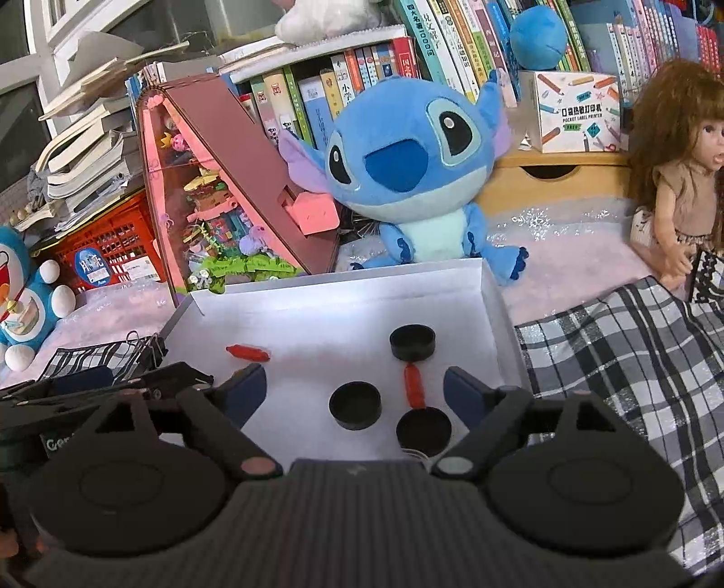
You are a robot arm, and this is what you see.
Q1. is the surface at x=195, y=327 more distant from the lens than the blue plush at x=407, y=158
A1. Yes

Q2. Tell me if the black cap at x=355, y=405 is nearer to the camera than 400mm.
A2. Yes

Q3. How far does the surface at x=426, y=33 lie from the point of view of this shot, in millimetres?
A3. 290mm

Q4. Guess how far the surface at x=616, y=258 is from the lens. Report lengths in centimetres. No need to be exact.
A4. 27cm

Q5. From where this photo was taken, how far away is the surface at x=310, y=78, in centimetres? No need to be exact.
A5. 34cm

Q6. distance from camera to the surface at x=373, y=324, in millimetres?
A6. 274mm

